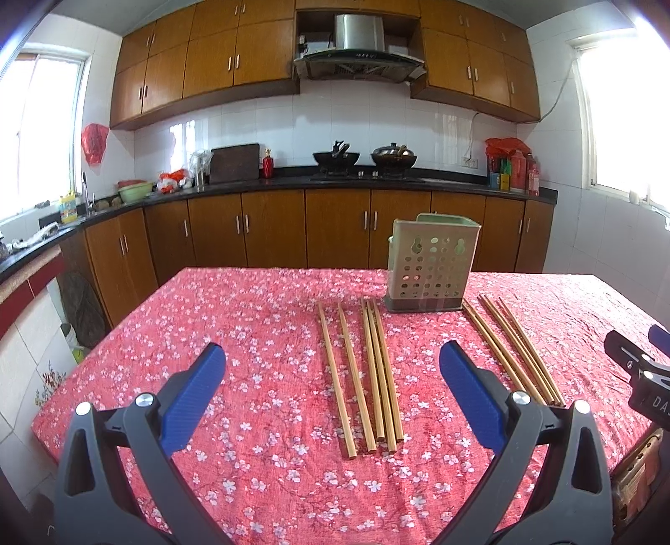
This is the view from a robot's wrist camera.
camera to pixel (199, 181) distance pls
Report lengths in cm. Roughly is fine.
approx. 174 centimetres
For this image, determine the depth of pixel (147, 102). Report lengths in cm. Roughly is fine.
approx. 122 centimetres
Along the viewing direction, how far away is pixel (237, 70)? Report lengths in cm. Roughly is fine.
approx. 122 centimetres
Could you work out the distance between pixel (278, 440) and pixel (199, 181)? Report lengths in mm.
approx. 2051 millimetres
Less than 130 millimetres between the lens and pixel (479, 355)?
nope
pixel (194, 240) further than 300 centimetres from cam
nope
